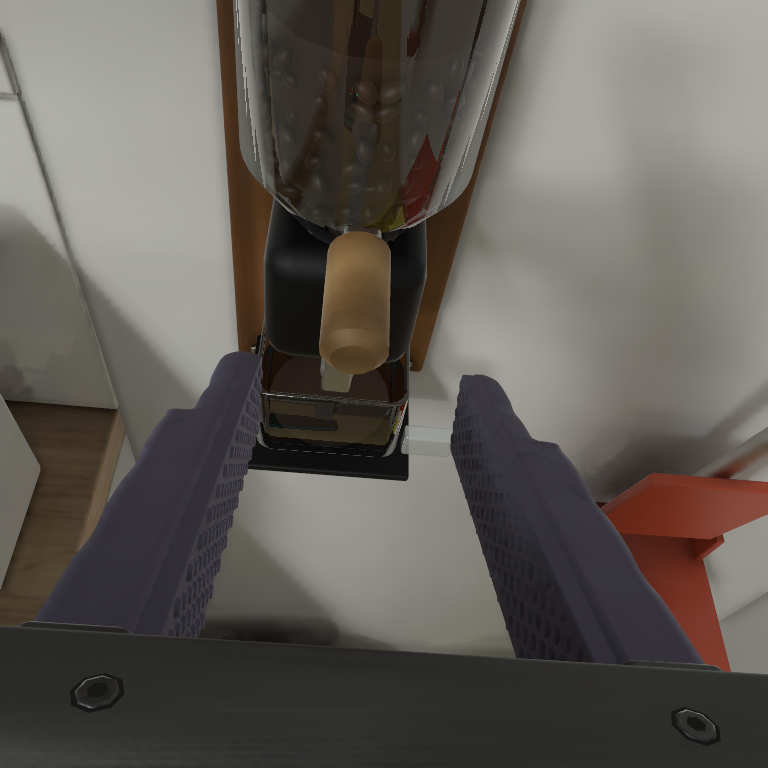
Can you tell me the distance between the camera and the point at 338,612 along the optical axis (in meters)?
1.077

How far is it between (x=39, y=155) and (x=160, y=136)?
75mm

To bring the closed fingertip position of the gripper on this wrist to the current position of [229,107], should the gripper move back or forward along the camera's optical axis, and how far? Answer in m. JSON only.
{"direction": "forward", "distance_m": 0.158}

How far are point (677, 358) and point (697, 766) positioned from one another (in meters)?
0.532

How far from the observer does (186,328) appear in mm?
539

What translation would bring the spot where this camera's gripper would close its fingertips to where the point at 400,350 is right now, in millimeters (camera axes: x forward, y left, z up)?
(175, -16, 23)

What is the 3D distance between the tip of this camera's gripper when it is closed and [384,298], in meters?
0.055

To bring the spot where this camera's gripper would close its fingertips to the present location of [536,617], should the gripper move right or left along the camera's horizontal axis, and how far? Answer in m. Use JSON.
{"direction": "right", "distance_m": 0.033}

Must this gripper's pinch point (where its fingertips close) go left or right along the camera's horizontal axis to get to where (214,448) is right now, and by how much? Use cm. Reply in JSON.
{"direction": "left", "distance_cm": 2.6}

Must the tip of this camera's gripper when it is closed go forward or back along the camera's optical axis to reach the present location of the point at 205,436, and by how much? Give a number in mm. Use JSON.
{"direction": "back", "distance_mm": 63}

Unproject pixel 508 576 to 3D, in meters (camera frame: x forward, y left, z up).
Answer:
(0.138, -0.024, -0.037)

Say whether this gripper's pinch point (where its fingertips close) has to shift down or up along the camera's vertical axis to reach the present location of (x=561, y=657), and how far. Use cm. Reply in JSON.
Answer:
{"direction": "down", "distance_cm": 3.6}

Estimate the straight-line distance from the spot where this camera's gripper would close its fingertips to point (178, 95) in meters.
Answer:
0.256

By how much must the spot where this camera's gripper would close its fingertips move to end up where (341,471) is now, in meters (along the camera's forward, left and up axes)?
(0.251, 0.020, -0.051)

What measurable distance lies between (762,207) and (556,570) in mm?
401

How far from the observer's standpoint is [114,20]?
34.9 centimetres

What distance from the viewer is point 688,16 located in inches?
13.45

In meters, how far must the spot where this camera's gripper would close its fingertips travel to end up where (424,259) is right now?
0.157

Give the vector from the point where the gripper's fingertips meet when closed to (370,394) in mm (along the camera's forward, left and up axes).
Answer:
(280, 2, -2)

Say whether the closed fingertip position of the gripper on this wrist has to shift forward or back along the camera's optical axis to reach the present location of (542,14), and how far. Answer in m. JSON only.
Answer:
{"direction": "forward", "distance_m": 0.134}
